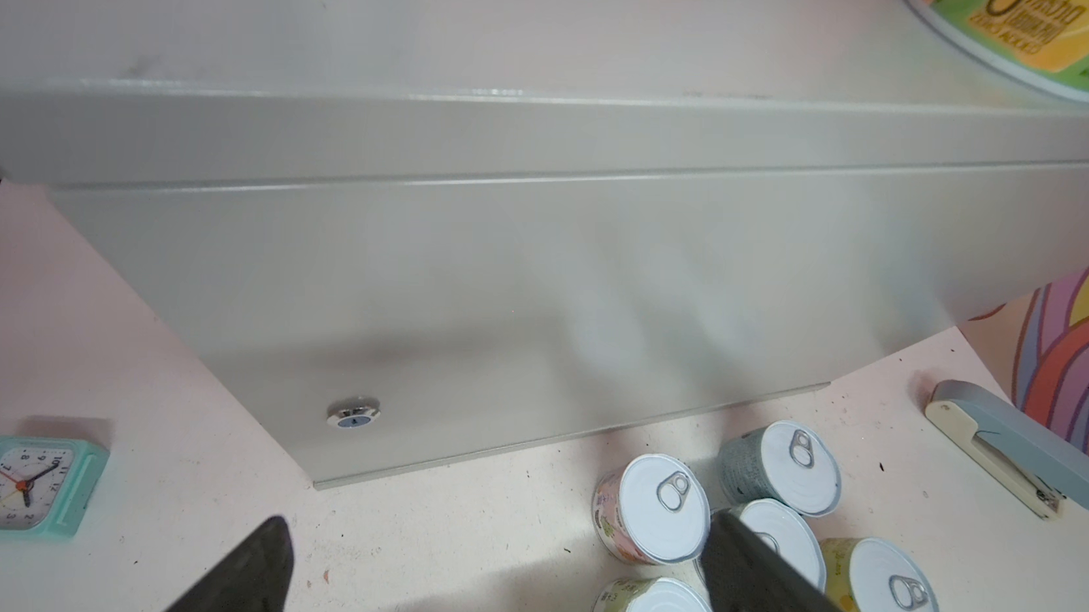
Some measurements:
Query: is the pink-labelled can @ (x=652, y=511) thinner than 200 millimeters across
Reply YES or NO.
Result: YES
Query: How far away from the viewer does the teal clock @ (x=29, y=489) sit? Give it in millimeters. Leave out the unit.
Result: 302
